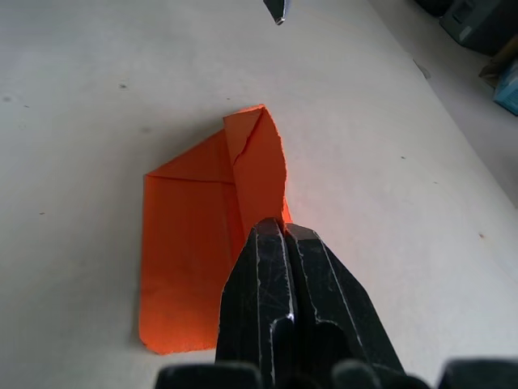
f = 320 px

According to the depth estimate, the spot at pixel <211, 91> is 206 millimetres from the camera.
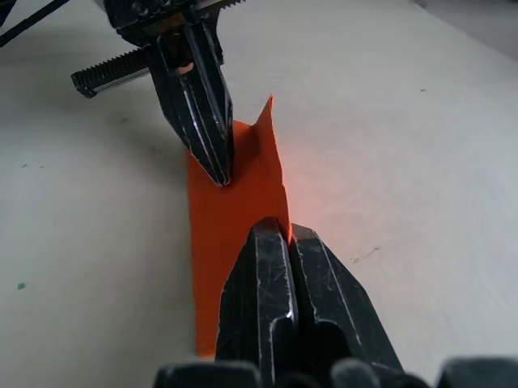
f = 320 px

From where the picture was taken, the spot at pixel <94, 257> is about 126 millimetres away.
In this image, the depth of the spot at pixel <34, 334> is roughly 105 millimetres.
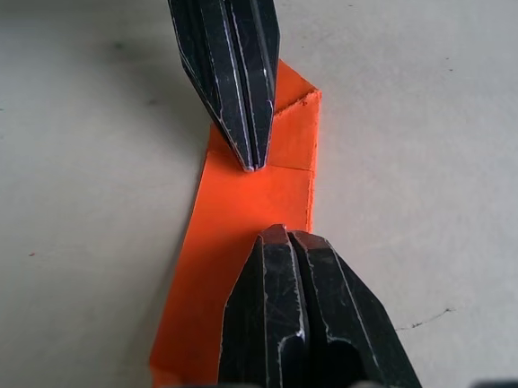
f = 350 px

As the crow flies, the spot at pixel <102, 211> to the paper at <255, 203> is 47 millimetres.
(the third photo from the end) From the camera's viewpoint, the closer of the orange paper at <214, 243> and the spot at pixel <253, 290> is the spot at pixel <253, 290>.
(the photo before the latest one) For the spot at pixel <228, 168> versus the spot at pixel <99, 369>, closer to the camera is the spot at pixel <99, 369>.
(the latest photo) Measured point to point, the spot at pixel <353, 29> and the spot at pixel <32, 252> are 152 millimetres apart.
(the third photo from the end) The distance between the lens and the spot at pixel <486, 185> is 260 millimetres.
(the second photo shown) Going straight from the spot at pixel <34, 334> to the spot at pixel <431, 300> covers 141 millimetres.
